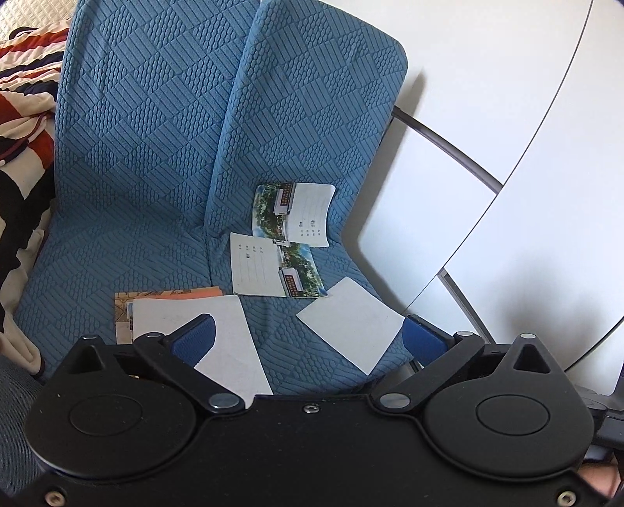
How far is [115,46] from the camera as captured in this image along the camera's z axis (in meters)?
0.343

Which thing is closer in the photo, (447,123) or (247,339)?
(247,339)

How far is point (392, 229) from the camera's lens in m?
0.764

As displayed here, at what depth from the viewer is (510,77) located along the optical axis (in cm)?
43.3

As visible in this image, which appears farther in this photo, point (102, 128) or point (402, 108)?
point (402, 108)

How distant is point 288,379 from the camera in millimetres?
436

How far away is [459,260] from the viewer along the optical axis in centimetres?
59.8

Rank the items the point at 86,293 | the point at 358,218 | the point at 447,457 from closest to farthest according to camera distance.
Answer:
the point at 447,457
the point at 86,293
the point at 358,218

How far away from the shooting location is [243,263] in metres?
0.600

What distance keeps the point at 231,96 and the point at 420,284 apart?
0.596m

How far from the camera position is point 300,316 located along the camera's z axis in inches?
21.49

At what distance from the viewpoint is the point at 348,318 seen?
0.584 metres

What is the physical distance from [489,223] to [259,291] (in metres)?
0.490

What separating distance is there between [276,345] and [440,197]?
0.483 m

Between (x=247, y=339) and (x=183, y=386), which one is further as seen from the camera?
(x=247, y=339)

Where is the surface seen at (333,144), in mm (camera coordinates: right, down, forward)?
(53, -231, 618)

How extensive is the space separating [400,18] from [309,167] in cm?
57.1

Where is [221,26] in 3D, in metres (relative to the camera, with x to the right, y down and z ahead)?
(-0.156, -0.399, 0.396)

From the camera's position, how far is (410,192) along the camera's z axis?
70.6cm

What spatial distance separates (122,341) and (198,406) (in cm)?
40.2

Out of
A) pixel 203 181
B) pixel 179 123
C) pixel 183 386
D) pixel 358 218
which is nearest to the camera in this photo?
pixel 183 386

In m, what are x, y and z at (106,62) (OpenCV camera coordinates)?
(-0.365, -0.339, 0.353)

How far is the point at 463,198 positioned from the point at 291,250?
16.24 inches
